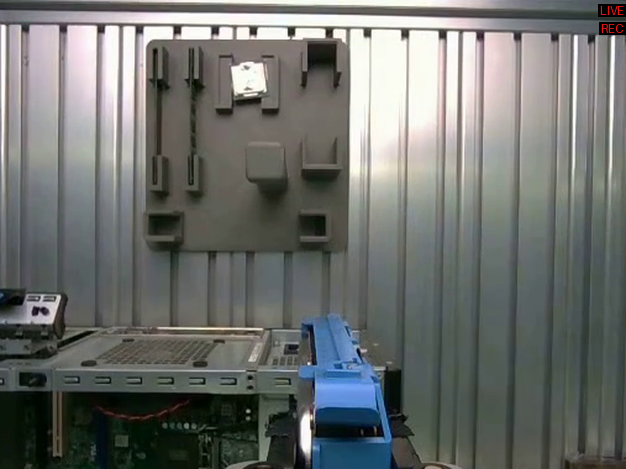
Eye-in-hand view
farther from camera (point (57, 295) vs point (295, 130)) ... Point (295, 130)
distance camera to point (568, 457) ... 0.51 m
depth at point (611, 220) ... 0.52 m
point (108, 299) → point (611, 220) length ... 0.54 m
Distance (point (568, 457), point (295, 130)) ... 0.45 m
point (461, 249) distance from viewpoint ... 0.51 m
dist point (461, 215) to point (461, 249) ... 0.04 m
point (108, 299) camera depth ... 0.51 m
